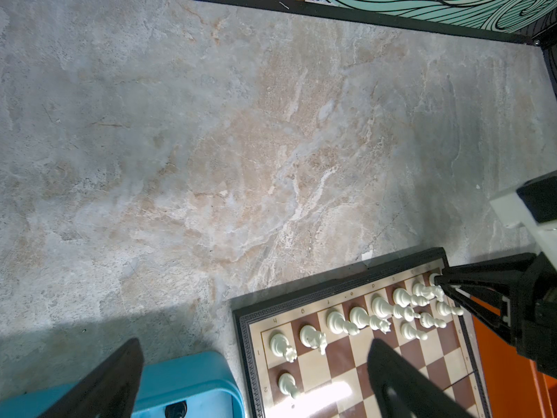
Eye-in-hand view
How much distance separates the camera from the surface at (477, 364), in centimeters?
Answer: It's roughly 34.2cm from the lens.
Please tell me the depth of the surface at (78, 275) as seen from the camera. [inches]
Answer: The depth is 7.1in.
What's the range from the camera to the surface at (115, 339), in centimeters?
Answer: Roughly 18.4cm.
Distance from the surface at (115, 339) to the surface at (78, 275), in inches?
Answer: Looks like 2.3in.
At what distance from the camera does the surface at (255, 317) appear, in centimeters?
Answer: Somewhere near 21.8cm.
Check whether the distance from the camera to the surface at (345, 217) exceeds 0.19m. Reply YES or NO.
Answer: YES.
